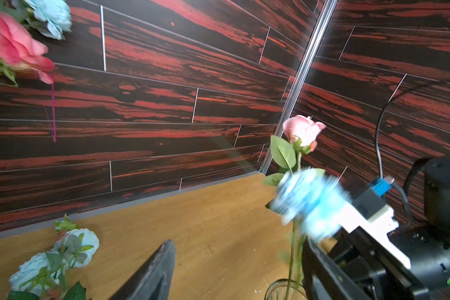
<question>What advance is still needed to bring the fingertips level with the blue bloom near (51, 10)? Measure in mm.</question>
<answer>246 millimeters</answer>
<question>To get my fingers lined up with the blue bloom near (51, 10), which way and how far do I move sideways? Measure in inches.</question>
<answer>left: 10.6 inches</answer>
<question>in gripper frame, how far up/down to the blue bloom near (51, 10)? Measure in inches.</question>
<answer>up: 5.9 inches</answer>
